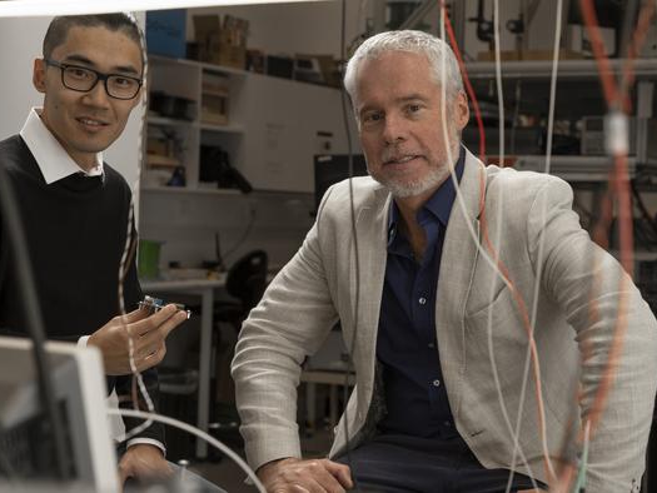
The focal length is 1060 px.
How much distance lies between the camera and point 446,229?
5.89ft

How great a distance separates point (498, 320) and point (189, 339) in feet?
14.4

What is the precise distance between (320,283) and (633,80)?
2110 mm

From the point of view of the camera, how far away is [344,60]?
7.02 feet

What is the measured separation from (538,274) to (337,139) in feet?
17.7

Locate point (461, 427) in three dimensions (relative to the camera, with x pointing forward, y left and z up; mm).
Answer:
(1719, -213, -291)

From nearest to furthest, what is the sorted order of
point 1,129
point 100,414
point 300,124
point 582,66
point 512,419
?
point 100,414, point 512,419, point 1,129, point 582,66, point 300,124

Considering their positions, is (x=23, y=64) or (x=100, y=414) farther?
(x=23, y=64)

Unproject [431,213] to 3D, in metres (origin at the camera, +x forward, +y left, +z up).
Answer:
(1.82, -0.18, 0.06)

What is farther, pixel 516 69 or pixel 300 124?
pixel 300 124

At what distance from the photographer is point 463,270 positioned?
1.75 meters

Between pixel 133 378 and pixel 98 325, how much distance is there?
11 cm

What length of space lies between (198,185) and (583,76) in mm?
2807

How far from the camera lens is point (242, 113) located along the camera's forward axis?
6145 mm

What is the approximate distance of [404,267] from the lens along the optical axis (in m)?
1.85

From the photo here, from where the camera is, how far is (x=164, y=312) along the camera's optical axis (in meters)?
1.44

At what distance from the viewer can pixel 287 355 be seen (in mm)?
1859

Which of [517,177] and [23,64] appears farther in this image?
[23,64]

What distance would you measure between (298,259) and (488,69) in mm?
1832

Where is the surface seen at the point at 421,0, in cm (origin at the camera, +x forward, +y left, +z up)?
(429, -37, 99)

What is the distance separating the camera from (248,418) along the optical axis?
5.85 feet

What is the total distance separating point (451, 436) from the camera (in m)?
1.77

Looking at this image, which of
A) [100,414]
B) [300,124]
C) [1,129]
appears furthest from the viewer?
[300,124]
